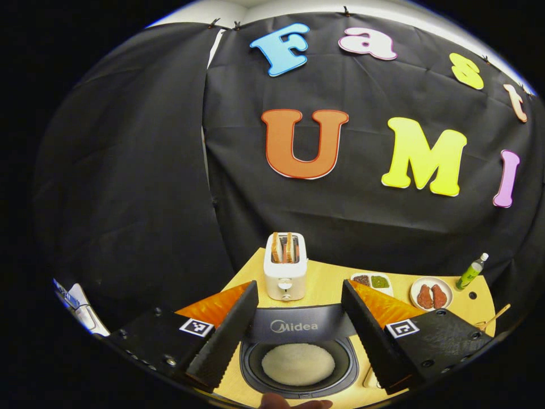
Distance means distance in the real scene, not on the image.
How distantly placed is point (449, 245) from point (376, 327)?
0.78 meters

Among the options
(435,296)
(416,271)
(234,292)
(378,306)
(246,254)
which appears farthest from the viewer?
(246,254)

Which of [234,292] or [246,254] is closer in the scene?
[234,292]

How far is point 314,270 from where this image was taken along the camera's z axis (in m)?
0.58

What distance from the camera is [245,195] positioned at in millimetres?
782

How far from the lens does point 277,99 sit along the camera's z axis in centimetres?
59.9

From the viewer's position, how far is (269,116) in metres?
0.63

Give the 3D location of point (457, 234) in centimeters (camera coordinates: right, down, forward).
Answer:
(72.0, 13.4, 42.1)

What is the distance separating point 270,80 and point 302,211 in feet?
2.09

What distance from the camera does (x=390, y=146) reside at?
1.600 feet

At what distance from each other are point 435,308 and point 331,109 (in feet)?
2.77

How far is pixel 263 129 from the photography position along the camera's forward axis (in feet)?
2.21

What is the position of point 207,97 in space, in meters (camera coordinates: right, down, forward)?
(-0.317, -0.524, 0.636)

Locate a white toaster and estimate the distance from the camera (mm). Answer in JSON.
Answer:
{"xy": [285, 267], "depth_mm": 426}

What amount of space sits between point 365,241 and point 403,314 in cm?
64.9

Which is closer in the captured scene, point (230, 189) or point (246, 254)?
point (230, 189)

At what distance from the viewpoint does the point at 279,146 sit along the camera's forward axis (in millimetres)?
667

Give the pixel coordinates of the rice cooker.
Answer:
[300, 363]

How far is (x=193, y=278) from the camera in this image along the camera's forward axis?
803 mm
